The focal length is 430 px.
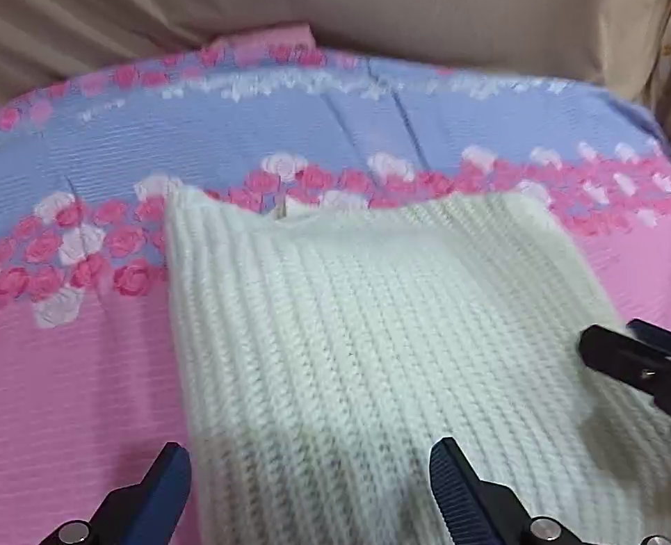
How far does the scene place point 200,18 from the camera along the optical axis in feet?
1.424

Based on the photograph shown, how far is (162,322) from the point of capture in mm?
234

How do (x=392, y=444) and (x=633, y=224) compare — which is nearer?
(x=392, y=444)

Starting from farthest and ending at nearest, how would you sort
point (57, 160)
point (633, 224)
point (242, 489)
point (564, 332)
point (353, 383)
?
point (633, 224) → point (57, 160) → point (564, 332) → point (353, 383) → point (242, 489)

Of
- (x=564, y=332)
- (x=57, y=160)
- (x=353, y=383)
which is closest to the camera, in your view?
(x=353, y=383)

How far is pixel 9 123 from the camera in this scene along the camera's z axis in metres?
0.374

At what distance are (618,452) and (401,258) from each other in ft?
0.442

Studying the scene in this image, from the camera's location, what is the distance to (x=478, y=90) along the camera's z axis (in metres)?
0.484

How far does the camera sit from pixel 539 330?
18.3 cm

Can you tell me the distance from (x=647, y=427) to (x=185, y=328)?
206 millimetres

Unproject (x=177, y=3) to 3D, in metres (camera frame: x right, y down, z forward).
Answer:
(-0.174, -0.324, 0.406)

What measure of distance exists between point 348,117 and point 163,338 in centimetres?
27.8

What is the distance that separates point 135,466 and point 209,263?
0.106 m

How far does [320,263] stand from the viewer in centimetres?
19.0

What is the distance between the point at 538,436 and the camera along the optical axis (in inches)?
5.62

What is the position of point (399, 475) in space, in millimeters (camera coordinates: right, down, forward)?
(22, 66, 128)

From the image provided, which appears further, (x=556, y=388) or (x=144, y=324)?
(x=144, y=324)

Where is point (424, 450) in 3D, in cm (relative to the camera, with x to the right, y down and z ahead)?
(3.1, 6.0, 13.5)

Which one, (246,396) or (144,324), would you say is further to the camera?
(144,324)

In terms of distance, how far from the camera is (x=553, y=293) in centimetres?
19.9

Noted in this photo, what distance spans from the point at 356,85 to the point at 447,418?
40.2cm

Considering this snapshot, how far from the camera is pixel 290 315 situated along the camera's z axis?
0.542 feet

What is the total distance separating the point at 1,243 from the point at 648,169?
2.462 ft
